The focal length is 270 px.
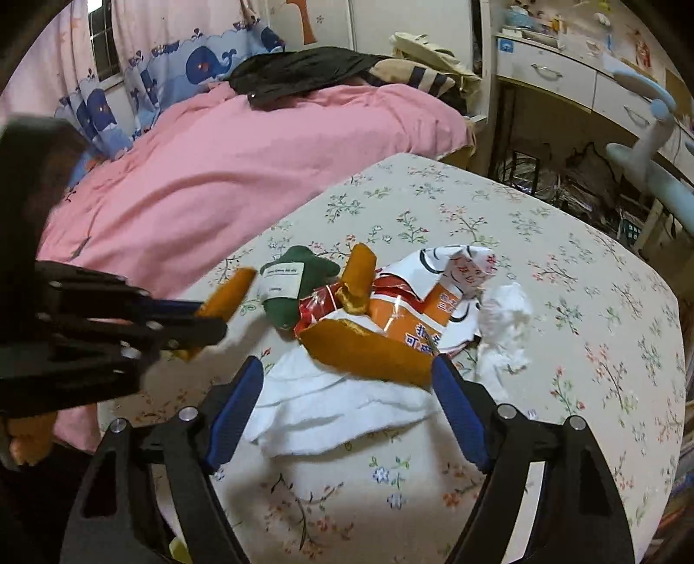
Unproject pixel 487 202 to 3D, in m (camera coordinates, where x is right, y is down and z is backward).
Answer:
(0.169, -0.107, -0.277)

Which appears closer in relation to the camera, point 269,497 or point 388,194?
point 269,497

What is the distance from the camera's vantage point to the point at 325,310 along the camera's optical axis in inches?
6.75

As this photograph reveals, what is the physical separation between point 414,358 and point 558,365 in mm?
120

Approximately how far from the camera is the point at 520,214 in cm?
26.1

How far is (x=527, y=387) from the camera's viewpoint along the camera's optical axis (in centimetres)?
13.9

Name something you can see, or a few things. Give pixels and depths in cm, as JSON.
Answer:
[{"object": "white label", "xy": [289, 284], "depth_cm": 18.0}, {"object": "crumpled tissue", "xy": [505, 321], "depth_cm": 12.8}, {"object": "larger orange peel", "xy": [369, 352], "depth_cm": 13.3}, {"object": "orange snack wrapper", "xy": [417, 304], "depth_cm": 16.6}, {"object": "white tissue sheet", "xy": [330, 408], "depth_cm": 12.9}, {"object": "bed", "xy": [226, 165], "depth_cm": 27.5}]

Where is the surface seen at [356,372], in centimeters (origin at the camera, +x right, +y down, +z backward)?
(0.5, 4.2, -13.7)

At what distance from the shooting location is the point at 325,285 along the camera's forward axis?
19.1 cm

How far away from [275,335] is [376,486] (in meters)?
0.12

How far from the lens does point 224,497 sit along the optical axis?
0.355 ft

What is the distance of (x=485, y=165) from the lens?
3.387 ft

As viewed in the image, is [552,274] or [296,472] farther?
[552,274]

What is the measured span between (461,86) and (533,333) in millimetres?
936

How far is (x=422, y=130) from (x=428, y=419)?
0.50 m

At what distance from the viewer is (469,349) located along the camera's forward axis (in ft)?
0.54

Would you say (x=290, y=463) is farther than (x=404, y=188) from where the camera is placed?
No

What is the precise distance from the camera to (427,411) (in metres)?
0.14
